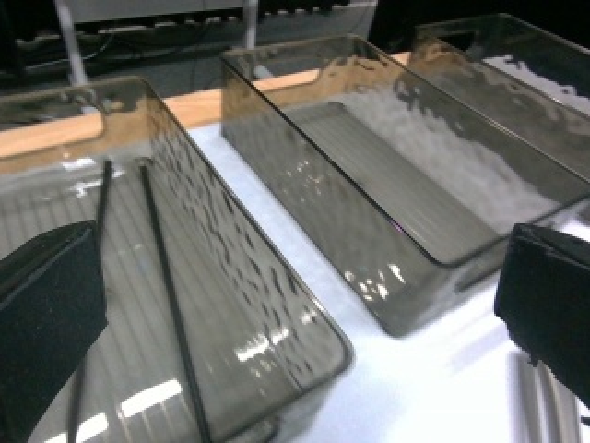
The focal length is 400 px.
Depth of pixel (305,205) from the viewer?
Its depth is about 29.9 cm.
Is distance camera to pixel (330,421) smaller than 10 cm? True or false?
false
Out of pixel (142,98) and pixel (445,159), which is closer in?
It's pixel (142,98).
Which has the lower depth value, pixel (238,421) or pixel (198,71)?
Pixel (238,421) is closest.
distance pixel (305,205) and pixel (238,421)
Roughly 15.3 cm in a straight line.
How far away from the viewer does pixel (511,146) sit?
About 31.5 cm from the camera.
In the actual world, pixel (330,421) is how far from pixel (511,146)?
Around 23.9 cm.
Taking depth into account, what's the distance between pixel (445,159) and pixel (142,98)?
It comes to 26.3 cm.
